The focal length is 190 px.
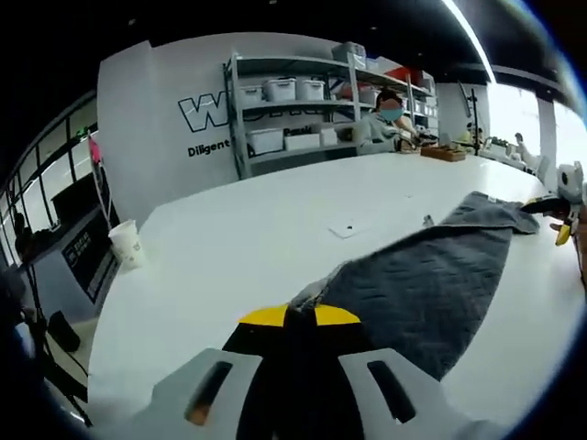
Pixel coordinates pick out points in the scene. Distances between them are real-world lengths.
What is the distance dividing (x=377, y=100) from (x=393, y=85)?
7.692 feet

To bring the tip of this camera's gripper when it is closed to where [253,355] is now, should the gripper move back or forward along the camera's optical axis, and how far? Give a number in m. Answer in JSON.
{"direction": "back", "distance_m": 0.062}

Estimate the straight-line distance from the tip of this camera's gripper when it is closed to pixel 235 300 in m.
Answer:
0.130

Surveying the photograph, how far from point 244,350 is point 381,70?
4635 millimetres

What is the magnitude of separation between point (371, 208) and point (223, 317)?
0.355 m

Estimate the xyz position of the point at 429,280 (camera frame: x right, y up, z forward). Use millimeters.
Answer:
(159, -73, 185)

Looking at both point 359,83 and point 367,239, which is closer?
point 367,239

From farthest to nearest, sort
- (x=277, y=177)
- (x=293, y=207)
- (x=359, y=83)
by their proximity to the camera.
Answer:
(x=359, y=83), (x=277, y=177), (x=293, y=207)

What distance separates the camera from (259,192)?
61.4cm

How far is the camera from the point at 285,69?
1.952 m

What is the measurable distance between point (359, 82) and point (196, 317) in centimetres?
371.5

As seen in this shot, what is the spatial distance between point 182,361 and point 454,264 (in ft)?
1.146

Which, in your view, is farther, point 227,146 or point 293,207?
point 227,146

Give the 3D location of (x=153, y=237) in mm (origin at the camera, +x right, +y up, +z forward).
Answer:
(-374, -48, 404)

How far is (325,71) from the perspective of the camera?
2143 millimetres

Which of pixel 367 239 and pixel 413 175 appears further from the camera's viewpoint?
pixel 413 175

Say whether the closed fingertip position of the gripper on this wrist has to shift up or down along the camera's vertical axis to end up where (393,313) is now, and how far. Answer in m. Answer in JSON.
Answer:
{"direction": "down", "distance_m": 0.043}

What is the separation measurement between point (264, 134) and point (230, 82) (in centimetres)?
86.5

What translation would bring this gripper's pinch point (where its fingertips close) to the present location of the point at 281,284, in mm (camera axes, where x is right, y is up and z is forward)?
(-18, -32, 113)

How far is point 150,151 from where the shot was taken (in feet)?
5.510

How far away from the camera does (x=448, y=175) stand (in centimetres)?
60.3

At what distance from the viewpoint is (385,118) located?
1353mm

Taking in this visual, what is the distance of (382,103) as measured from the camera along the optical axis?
51.31 inches

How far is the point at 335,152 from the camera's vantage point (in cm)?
286.6

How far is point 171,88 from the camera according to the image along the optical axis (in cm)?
153.9

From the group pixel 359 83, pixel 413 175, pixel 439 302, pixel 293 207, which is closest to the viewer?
pixel 439 302

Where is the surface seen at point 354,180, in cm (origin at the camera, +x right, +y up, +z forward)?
(18.9, 13.1, 61.7)
